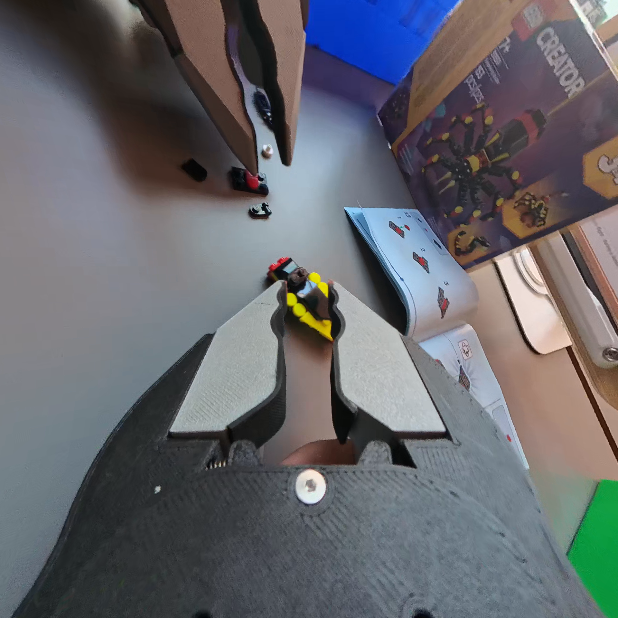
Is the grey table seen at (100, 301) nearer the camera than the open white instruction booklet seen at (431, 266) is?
Yes

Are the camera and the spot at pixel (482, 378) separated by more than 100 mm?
Yes

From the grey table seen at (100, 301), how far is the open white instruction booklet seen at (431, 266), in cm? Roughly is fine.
22 cm

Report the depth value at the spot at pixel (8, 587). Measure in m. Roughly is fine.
0.08 m

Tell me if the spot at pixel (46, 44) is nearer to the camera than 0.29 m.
Yes

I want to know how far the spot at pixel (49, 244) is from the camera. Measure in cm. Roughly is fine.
12 cm

